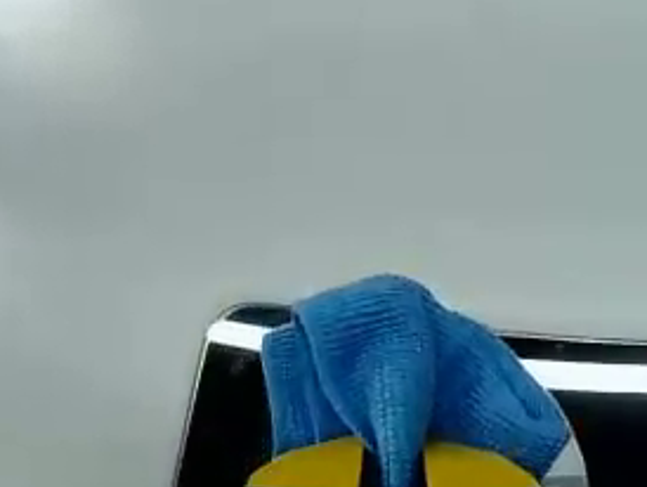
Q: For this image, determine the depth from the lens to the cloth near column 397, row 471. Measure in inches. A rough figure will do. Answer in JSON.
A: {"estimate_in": 4}
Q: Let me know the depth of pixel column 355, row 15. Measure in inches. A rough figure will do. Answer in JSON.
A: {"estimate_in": 9}
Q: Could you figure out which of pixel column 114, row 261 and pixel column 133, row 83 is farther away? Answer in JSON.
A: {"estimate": "pixel column 133, row 83"}
